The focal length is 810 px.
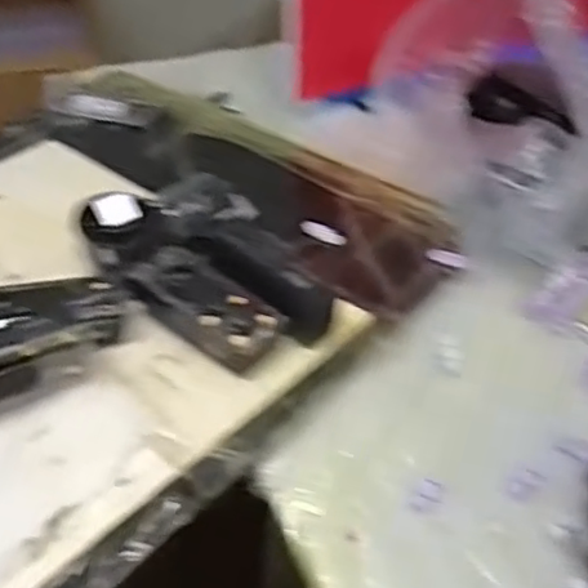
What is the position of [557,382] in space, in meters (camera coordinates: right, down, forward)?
(0.173, 0.058, 0.536)

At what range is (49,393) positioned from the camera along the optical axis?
487mm

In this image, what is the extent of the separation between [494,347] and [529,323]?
0.122 ft

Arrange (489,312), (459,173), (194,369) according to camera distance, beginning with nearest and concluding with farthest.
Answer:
1. (194,369)
2. (489,312)
3. (459,173)

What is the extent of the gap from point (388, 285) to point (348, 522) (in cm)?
20.0

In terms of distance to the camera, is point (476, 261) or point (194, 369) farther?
point (476, 261)

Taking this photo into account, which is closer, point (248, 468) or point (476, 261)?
point (248, 468)

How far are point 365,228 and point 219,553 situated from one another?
0.326 m

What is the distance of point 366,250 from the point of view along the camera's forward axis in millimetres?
630

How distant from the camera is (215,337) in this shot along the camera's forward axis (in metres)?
0.514

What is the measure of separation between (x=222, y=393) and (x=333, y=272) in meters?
0.135

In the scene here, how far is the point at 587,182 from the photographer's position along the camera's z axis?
0.604 metres

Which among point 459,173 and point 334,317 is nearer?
point 334,317

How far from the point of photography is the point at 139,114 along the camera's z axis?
804 millimetres

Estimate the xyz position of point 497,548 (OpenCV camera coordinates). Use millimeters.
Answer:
(111, 140, 444)

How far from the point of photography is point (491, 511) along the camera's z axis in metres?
0.465

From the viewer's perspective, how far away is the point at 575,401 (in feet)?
1.721

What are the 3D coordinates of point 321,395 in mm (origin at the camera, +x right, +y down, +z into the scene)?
(18, 65, 516)

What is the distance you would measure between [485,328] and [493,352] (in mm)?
22

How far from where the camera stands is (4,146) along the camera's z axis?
763 mm

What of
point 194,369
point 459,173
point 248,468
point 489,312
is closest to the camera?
point 248,468

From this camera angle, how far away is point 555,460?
489mm
